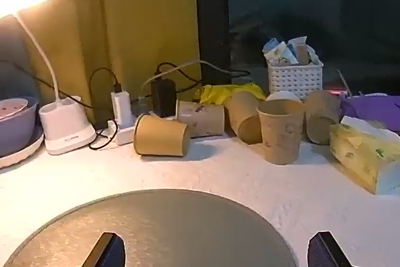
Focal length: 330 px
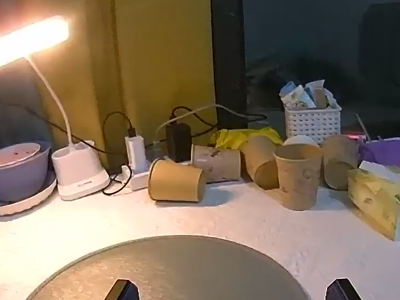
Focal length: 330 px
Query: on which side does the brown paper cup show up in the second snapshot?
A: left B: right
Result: B
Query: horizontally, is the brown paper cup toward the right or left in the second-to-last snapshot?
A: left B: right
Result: B
